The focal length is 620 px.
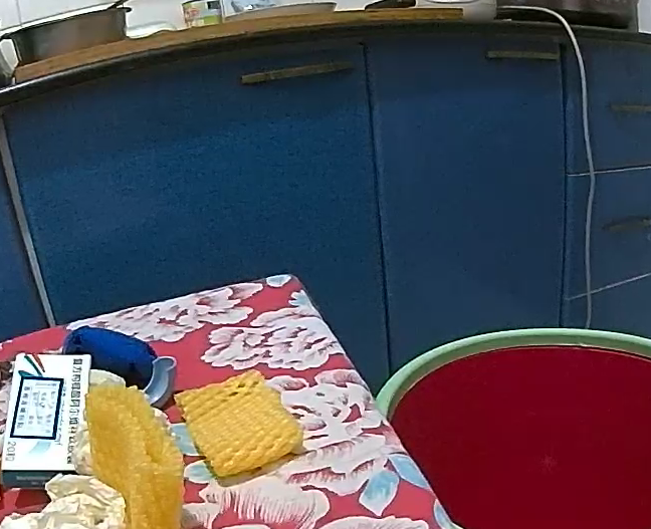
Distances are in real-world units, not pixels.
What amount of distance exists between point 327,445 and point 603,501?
29.5 centimetres

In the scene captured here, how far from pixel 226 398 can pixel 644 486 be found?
34.3 centimetres

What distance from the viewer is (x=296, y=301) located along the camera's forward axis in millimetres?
531

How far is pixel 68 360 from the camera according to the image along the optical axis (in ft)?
1.192

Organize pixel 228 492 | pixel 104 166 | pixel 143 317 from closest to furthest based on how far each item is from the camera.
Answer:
pixel 228 492 → pixel 143 317 → pixel 104 166

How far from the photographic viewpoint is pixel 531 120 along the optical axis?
3.146 ft

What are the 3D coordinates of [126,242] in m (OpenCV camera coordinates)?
(-0.241, -0.034, 0.730)

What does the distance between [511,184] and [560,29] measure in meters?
0.281

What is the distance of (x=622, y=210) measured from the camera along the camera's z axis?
1121 mm

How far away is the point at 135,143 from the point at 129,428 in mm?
542

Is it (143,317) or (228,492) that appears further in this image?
(143,317)

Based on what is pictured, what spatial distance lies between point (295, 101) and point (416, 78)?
186 millimetres

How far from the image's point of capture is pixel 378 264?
901 mm

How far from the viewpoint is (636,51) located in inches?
40.69

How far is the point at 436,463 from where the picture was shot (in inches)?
17.91

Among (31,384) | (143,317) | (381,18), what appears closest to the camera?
(31,384)

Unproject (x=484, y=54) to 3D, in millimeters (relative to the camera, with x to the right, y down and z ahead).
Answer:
(237, -330, 889)

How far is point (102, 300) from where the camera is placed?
0.732m

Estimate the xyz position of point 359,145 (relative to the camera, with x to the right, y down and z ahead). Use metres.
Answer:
(0.046, -0.165, 0.838)

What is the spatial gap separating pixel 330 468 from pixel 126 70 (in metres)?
0.548

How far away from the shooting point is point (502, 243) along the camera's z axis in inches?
39.25

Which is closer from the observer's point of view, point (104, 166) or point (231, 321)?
point (231, 321)

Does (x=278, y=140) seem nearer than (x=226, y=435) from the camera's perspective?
No
